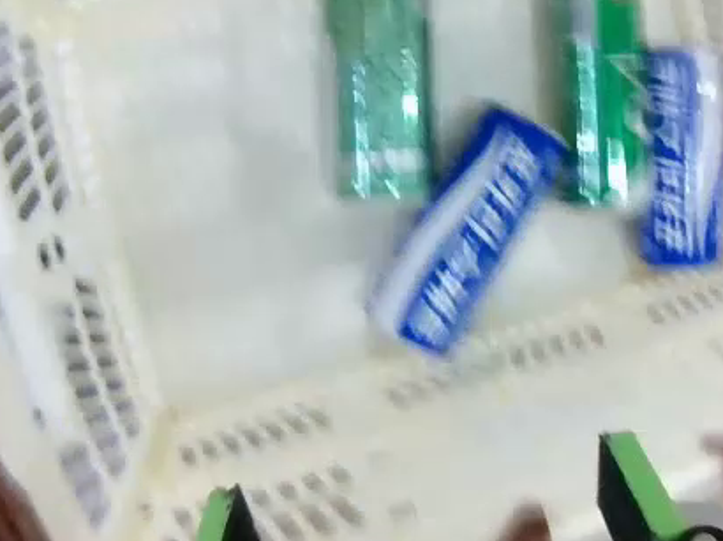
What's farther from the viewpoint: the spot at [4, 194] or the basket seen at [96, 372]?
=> basket seen at [96, 372]
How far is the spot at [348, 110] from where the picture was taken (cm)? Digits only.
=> 31.2
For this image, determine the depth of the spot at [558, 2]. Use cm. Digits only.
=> 31.4
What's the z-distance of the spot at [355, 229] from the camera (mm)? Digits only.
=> 348
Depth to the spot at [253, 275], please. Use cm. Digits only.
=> 34.5
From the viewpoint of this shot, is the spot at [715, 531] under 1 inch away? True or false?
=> False.
